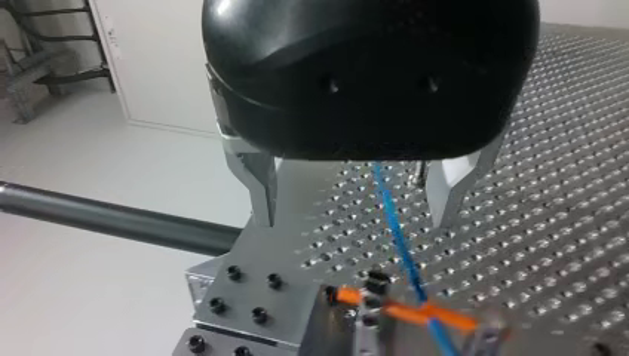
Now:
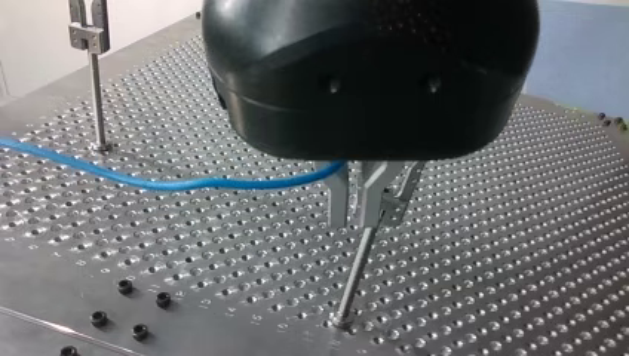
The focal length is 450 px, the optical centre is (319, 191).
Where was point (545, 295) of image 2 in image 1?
out of view
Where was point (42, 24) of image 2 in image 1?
[160, 45]
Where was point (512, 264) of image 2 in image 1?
out of view
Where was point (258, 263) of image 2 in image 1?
out of view
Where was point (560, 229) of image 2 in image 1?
out of view
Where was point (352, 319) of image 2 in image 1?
out of view
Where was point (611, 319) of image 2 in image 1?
out of view
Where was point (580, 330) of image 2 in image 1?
out of view
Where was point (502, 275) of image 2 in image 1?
out of view
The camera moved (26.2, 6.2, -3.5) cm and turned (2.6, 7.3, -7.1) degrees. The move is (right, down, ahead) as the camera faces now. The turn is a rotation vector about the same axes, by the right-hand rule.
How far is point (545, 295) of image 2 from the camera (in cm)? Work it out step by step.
In image 1: out of view, so can't triangulate
Estimated depth ≈ 40.9 cm
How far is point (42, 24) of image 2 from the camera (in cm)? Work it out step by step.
In image 1: (160, 45)
Lens distortion: small
With the camera's turn undone = (160, 45) rotated by (-2.6, -7.3, 7.1) degrees = (114, 38)
Parallax in x = 114 - 42 = 72 px
Pixels from centre = 114 - 319 = -205 px
Depth = (focal length × move right - pixels from centre × move ahead) / parallax = (450 × 26.2 - (-205) × (-3.5)) / 72 = (11790 - 717.5) / 72 = 11072.5 / 72 = 153.8 cm
